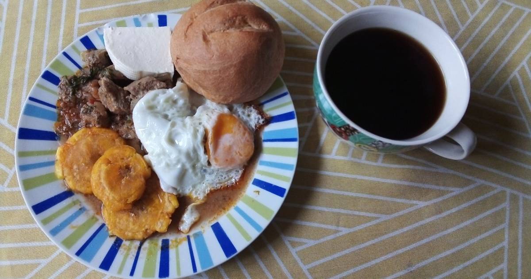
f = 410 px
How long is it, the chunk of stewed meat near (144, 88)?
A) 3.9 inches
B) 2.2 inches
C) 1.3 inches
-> C) 1.3 inches
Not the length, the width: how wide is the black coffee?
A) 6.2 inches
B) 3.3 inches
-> B) 3.3 inches
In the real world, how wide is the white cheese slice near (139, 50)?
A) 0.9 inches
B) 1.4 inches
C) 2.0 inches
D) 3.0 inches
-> C) 2.0 inches
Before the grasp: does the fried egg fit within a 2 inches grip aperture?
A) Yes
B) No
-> B) No
